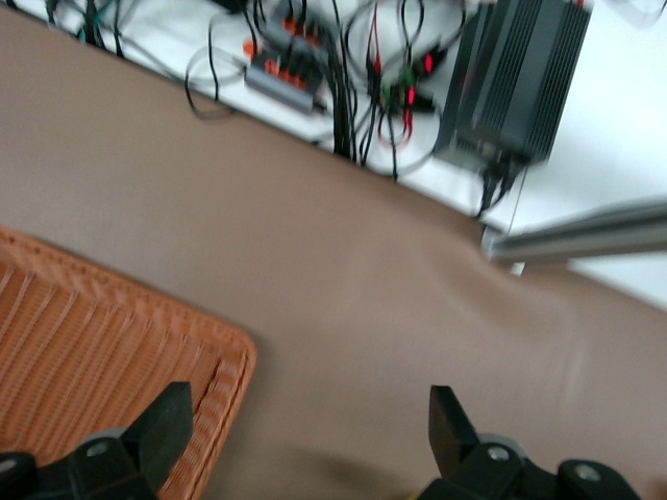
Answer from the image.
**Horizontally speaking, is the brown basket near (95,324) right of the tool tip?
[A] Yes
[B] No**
[B]

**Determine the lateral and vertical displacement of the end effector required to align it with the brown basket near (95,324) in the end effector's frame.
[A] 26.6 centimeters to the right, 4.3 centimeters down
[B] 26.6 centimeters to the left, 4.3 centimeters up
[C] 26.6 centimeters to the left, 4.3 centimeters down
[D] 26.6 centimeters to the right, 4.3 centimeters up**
[C]

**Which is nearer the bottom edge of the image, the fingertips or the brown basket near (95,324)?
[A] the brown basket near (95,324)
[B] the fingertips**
[B]

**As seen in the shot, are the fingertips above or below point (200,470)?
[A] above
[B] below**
[A]

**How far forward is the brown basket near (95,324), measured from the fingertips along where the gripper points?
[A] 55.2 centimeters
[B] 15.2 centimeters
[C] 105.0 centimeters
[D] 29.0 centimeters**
[D]

